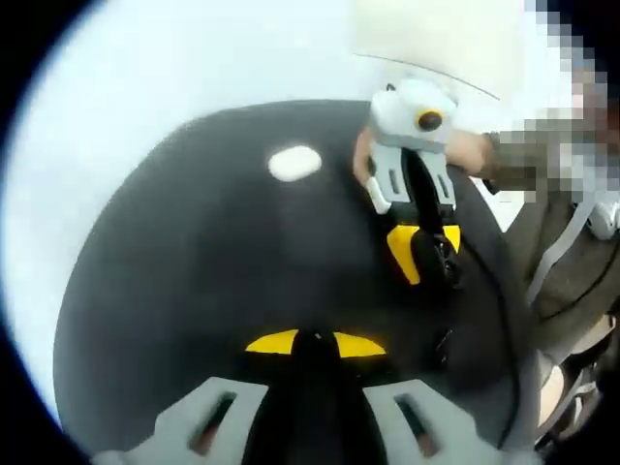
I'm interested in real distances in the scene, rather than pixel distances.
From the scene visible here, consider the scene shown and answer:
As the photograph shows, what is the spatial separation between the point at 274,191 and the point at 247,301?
0.130 meters

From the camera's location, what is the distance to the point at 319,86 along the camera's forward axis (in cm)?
46.5

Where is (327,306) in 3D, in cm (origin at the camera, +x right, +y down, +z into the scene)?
(0.9, 5.0, 14.6)

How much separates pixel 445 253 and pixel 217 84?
26.77 inches

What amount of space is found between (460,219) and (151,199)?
0.432 m

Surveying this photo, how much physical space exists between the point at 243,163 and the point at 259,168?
0.112 feet

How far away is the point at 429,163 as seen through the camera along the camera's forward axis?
172 mm

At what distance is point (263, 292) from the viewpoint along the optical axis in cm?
15.4

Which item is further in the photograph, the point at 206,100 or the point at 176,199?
the point at 206,100

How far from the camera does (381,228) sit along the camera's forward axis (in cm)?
19.0

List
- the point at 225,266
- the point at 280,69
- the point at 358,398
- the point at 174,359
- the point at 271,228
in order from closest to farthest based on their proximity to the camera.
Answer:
the point at 358,398, the point at 174,359, the point at 225,266, the point at 271,228, the point at 280,69

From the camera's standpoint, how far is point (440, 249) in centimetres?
12.4

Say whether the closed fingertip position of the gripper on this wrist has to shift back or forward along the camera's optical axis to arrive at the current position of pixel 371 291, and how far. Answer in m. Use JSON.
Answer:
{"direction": "forward", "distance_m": 0.028}

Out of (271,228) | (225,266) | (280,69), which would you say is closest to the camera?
(225,266)

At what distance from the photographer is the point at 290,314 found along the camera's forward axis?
143 millimetres

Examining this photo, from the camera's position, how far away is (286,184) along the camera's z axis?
0.233 meters

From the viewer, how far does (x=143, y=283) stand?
0.155m

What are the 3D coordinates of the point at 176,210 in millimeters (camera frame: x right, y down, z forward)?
(-179, -37, 217)

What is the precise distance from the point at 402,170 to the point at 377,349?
14.9 cm

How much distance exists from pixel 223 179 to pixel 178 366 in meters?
0.229

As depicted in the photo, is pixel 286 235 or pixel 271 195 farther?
pixel 271 195

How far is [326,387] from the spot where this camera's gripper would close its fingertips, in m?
0.050

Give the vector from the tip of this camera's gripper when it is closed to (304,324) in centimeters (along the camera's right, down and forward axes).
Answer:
(-0.6, 1.0, 1.4)

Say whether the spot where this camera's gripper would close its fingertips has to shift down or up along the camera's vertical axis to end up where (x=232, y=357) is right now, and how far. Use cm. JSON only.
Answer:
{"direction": "down", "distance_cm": 3.5}

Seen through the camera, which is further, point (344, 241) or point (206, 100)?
point (206, 100)

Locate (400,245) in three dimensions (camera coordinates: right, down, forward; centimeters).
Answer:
(6.5, 0.5, 14.9)

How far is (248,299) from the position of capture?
0.150m
